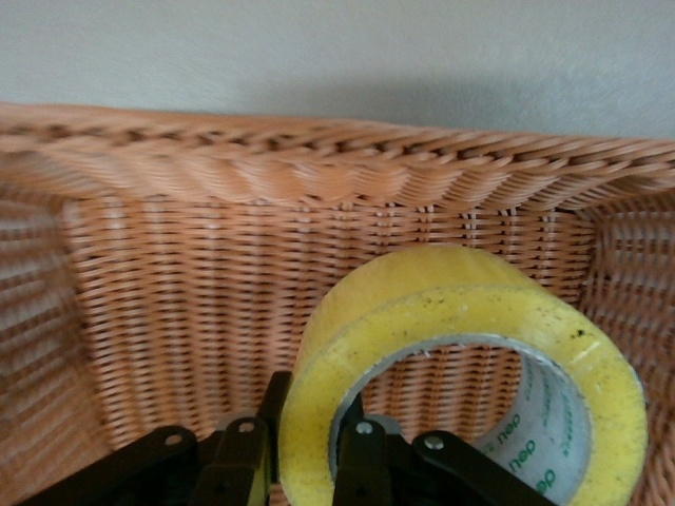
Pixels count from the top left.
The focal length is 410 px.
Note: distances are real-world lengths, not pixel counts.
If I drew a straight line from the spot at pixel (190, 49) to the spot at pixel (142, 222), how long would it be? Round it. about 3 in
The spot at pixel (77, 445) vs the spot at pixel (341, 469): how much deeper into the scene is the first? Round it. about 5 in
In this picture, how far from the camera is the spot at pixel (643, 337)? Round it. about 8 in
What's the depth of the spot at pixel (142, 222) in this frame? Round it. about 8 in
